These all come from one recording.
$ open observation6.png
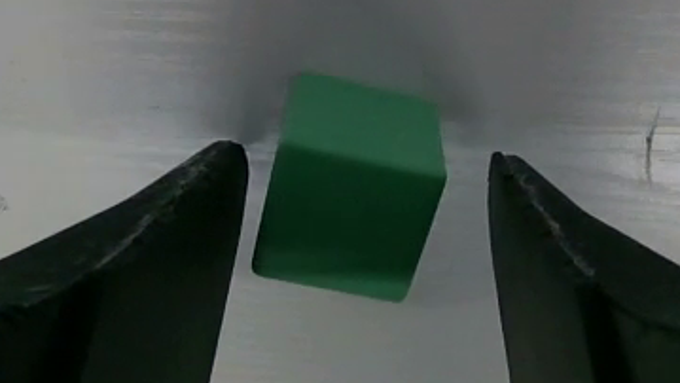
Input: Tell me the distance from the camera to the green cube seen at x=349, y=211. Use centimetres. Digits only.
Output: 12.9
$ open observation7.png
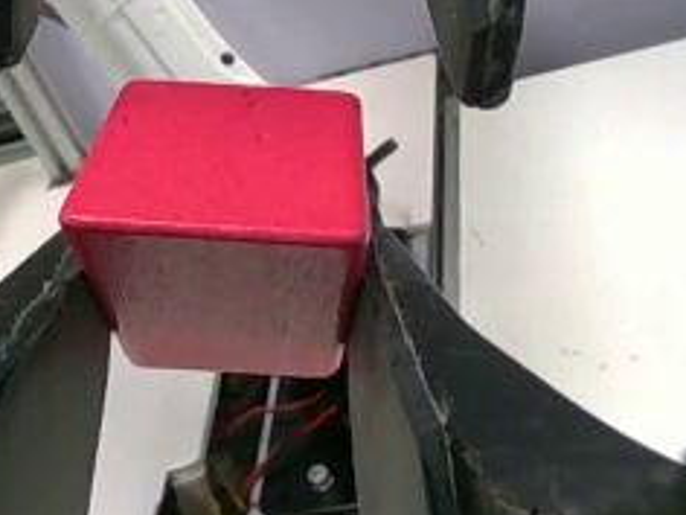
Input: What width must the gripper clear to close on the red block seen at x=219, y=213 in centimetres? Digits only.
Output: 3.1
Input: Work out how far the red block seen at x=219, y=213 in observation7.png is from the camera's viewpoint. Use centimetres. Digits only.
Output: 11.1
